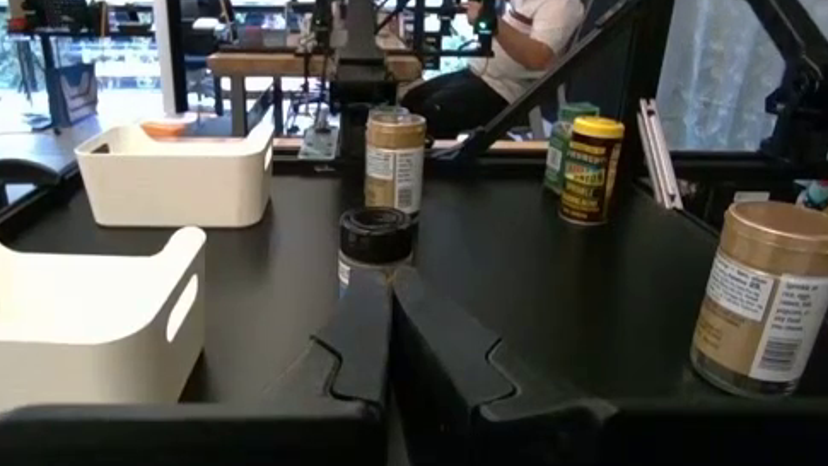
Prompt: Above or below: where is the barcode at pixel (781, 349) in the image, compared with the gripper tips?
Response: below

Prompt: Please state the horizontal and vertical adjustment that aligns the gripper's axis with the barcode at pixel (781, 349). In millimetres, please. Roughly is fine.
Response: 262 right, 143 down

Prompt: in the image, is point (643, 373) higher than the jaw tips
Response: no

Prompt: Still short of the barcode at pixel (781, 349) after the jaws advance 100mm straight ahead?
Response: yes

